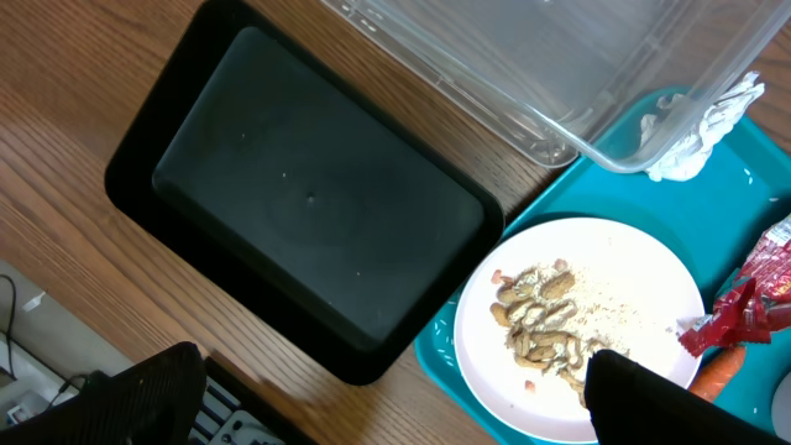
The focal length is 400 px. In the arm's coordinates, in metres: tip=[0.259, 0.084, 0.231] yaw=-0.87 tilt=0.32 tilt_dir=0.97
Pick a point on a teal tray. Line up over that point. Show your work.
Teal tray: at (707, 214)
Spot straight below the gripper: (421, 222)
Gap right in the image ≈ 0.218 m
Gap up in the image ≈ 0.012 m
Image right, in the arm's axes = (cos(yaw), sin(yaw)) = (cos(-0.87), sin(-0.87)) = (0.645, -0.764)
Image up, in the arm's axes = (-sin(yaw), cos(yaw)) = (0.764, 0.645)
Move = gap right × image right + gap up × image up = 0.218 × (0.645, -0.764) + 0.012 × (0.764, 0.645) = (0.150, -0.159) m
Goal = tip + move = (0.259, 0.084) + (0.150, -0.159) = (0.409, -0.075) m
Length of the move = √(0.150² + (-0.159)²) = 0.219 m
Lined up before moving (within 0.02 m)? 0.219 ≥ 0.02, so no
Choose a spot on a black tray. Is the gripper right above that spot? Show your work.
Black tray: at (267, 172)
Spot straight below the gripper: (421, 222)
Gap right in the image ≈ -0.128 m
Gap up in the image ≈ 0.039 m
Image right, in the arm's axes = (cos(yaw), sin(yaw)) = (cos(-0.87), sin(-0.87)) = (0.645, -0.764)
Image up, in the arm's axes = (-sin(yaw), cos(yaw)) = (0.764, 0.645)
Move = gap right × image right + gap up × image up = -0.128 × (0.645, -0.764) + 0.039 × (0.764, 0.645) = (-0.053, 0.123) m
Goal = tip + move = (0.259, 0.084) + (-0.053, 0.123) = (0.206, 0.207) m
Length of the move = √((-0.053)² + 0.123²) = 0.134 m
Lined up (within 0.02 m)? 0.134 ≥ 0.02, so no
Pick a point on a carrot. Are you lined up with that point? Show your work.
Carrot: at (721, 370)
Spot straight below the gripper: (421, 222)
Gap right in the image ≈ 0.234 m
Gap up in the image ≈ -0.107 m
Image right, in the arm's axes = (cos(yaw), sin(yaw)) = (cos(-0.87), sin(-0.87)) = (0.645, -0.764)
Image up, in the arm's axes = (-sin(yaw), cos(yaw)) = (0.764, 0.645)
Move = gap right × image right + gap up × image up = 0.234 × (0.645, -0.764) + (-0.107) × (0.764, 0.645) = (0.069, -0.248) m
Goal = tip + move = (0.259, 0.084) + (0.069, -0.248) = (0.328, -0.164) m
Length of the move = √(0.069² + (-0.248)²) = 0.257 m
Lined up (within 0.02 m)? 0.257 ≥ 0.02, so no
